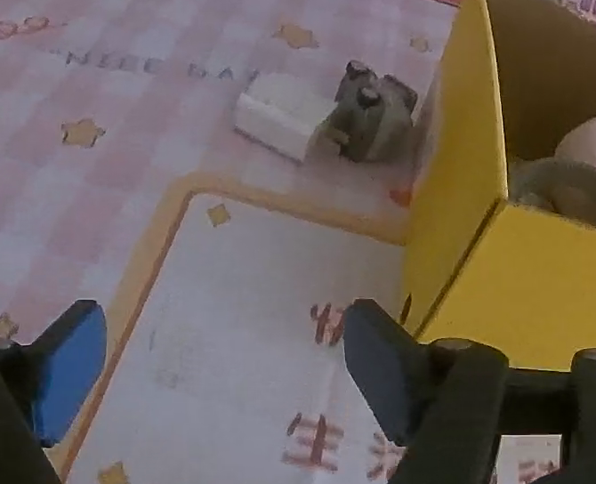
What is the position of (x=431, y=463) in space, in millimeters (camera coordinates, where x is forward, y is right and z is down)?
(69, 15, 24)

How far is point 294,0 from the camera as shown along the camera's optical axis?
537mm

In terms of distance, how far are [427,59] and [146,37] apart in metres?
0.22

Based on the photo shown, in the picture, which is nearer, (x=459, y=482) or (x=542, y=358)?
(x=459, y=482)

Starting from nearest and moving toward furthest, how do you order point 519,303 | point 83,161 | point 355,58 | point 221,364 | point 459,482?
1. point 459,482
2. point 519,303
3. point 221,364
4. point 83,161
5. point 355,58

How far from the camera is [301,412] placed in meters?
0.28

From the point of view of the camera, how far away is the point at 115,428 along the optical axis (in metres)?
0.25

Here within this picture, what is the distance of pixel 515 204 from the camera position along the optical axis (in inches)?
8.41

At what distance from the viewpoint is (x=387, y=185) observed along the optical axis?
39.3 centimetres

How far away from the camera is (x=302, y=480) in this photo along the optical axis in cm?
25.6

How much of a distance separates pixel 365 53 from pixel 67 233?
0.29m

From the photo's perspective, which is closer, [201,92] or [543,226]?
[543,226]

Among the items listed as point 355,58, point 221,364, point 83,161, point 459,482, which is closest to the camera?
point 459,482

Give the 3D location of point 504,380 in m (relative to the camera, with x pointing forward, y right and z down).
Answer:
(0.091, 0.030, 0.020)

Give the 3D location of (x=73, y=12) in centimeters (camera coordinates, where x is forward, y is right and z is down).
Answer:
(45.2, -16.6, -16.9)

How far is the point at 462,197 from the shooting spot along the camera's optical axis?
0.860 feet

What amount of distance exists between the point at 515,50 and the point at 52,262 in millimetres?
297

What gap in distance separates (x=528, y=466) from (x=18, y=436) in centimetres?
26.5

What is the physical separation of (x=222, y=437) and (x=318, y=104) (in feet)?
0.68

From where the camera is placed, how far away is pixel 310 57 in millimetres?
476

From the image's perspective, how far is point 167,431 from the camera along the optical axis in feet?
0.84

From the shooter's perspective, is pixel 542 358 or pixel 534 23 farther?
pixel 534 23

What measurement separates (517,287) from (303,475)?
11.0 cm
